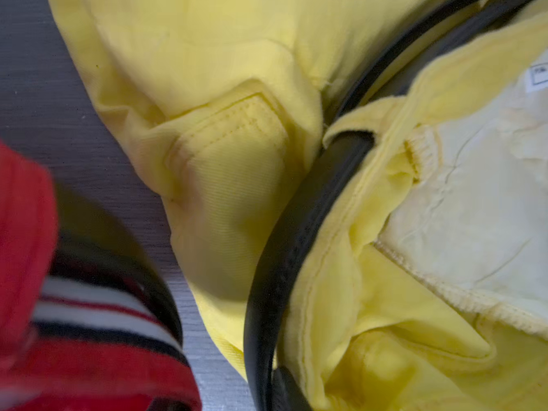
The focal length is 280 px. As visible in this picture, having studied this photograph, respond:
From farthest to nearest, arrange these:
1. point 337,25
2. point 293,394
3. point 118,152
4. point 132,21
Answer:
point 118,152 → point 337,25 → point 132,21 → point 293,394

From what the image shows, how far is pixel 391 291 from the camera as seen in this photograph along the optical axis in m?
0.164

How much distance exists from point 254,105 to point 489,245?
0.490 feet

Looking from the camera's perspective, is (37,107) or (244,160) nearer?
(244,160)

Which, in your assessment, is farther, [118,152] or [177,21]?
[118,152]

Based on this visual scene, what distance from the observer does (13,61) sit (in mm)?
183

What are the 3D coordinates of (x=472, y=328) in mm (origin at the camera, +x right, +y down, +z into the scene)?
(114, 67, 175)

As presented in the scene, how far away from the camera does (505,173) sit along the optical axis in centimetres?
17.0

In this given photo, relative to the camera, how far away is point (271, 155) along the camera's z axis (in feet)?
0.445

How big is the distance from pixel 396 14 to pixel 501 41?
6.1cm

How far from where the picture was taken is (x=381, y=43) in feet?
0.532

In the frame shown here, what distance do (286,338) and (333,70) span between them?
129 mm

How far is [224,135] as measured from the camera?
129mm

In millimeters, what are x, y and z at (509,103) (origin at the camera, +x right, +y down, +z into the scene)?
(120, -49, 165)

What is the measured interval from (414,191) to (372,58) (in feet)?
0.236

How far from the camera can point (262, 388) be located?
9.4cm

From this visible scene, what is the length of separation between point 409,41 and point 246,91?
0.088 metres

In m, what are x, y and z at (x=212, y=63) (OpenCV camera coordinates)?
(-0.030, -0.061, 0.129)

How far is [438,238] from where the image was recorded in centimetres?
17.3

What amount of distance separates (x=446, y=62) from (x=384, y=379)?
0.452 feet

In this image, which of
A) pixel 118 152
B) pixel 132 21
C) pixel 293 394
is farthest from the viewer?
pixel 118 152

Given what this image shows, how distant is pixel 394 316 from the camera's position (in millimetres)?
161
